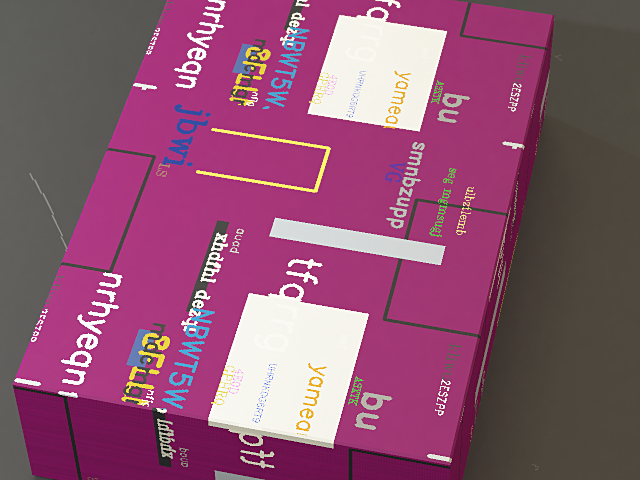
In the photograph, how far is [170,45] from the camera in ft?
2.786

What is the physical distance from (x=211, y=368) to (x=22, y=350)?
0.112m

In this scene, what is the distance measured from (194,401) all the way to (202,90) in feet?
0.495

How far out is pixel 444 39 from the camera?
0.849 m

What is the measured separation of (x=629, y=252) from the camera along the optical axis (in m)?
0.852

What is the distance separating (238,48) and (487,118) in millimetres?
106

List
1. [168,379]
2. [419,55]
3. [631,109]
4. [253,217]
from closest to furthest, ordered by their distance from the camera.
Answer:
1. [168,379]
2. [253,217]
3. [419,55]
4. [631,109]

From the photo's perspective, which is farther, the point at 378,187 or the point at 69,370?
the point at 378,187

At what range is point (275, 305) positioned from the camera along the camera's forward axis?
2.502 feet

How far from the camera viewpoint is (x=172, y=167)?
2.647ft

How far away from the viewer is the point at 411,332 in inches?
29.68

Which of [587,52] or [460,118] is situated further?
[587,52]

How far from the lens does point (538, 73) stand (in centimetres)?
83.6

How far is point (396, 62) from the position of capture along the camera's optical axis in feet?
2.759

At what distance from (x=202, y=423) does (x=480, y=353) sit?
0.107 metres

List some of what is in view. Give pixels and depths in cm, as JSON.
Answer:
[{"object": "box", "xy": [293, 246], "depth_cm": 78.0}]

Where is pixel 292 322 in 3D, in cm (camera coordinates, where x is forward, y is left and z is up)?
(75.8, 1.0, -3.0)

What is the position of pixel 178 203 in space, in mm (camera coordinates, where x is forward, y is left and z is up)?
(795, 53, 14)
